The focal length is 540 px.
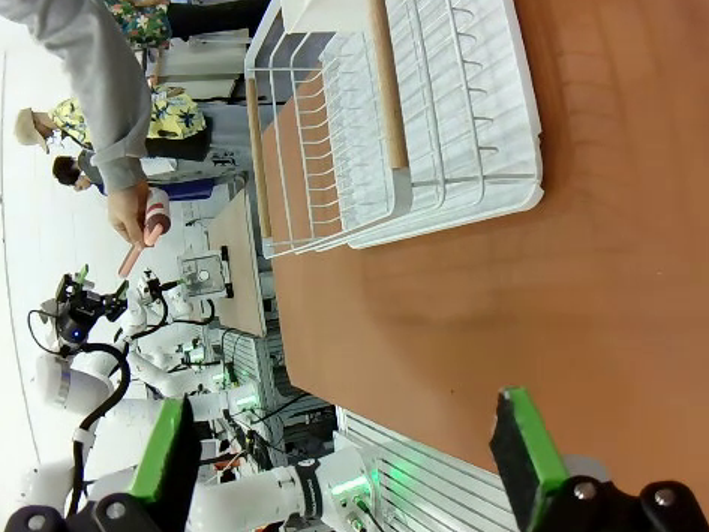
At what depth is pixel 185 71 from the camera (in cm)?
381.8

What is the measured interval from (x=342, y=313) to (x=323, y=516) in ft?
1.428

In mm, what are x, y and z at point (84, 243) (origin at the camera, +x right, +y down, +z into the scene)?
(-1976, -169, 3643)

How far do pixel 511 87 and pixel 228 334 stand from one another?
2206 millimetres

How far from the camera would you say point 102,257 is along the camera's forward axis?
369.2 cm

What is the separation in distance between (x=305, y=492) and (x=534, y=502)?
1014 mm

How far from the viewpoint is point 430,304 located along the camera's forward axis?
651 millimetres

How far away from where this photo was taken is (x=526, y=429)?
4.77 inches

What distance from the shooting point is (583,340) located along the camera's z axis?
0.420 m

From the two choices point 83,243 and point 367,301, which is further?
point 83,243

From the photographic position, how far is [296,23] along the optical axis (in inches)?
20.25

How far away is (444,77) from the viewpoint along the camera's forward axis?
551 mm

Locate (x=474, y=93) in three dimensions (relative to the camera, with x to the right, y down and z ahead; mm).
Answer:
(119, -171, 512)

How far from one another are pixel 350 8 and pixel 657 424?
0.462m

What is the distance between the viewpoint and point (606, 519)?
0.093m

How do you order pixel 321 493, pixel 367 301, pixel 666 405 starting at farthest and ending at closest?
pixel 321 493
pixel 367 301
pixel 666 405

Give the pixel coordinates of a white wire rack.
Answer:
(400, 84)

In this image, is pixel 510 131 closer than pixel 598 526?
No

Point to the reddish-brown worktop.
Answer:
(624, 231)
